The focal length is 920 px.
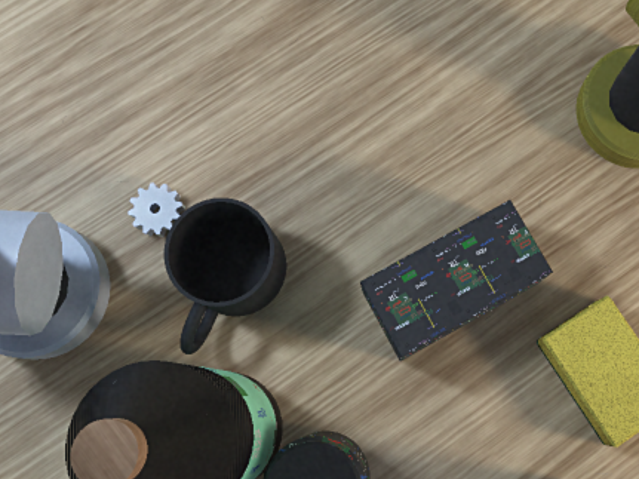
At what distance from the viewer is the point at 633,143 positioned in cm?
71.2

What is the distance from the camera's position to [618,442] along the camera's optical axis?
0.675 meters

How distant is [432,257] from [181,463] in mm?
267

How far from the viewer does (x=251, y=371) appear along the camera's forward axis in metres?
0.741

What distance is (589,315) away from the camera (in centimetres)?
69.2

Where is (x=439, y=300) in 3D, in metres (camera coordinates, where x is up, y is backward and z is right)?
(-0.044, -0.663, 0.087)

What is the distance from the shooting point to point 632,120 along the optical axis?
2.282 ft

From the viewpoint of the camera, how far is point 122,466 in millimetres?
427

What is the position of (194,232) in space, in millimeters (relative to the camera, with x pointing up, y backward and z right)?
(6, -729, -96)

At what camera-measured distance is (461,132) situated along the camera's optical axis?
0.760 metres

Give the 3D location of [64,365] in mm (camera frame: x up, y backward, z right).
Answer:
(-98, -753, -198)

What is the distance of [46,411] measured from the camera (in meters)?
0.748

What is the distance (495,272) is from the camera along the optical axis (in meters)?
0.664
